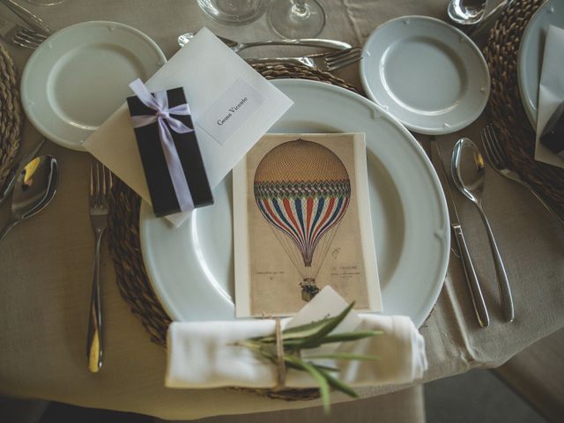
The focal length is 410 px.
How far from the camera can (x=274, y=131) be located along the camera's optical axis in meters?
0.59

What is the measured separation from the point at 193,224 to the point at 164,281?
0.28 feet

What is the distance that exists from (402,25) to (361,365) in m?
0.53

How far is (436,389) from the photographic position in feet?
4.25

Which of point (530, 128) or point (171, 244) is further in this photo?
point (530, 128)

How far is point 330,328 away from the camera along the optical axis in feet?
1.37

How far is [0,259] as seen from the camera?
1.73ft

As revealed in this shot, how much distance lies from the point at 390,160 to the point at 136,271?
376 mm

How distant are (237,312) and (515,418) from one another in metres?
1.24

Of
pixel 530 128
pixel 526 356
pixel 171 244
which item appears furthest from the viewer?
pixel 526 356

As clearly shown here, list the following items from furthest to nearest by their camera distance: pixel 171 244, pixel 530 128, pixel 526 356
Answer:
1. pixel 526 356
2. pixel 530 128
3. pixel 171 244

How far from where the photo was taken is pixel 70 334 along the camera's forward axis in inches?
20.2

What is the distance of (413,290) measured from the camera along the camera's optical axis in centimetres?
52

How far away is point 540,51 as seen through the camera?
0.64 m

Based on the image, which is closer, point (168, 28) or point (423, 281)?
point (423, 281)

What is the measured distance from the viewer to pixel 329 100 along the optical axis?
0.58 meters

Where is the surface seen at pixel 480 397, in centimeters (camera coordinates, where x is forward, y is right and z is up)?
(130, 64, -60)

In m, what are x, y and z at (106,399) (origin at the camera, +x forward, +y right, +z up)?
(0.50, -0.22, -0.23)

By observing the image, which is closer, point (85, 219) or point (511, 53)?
point (85, 219)

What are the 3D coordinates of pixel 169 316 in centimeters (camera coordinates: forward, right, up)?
(48, -13, -13)

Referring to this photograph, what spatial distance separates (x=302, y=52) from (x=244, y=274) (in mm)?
377

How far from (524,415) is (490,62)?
1.18 metres

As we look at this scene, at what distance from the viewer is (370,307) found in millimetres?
521
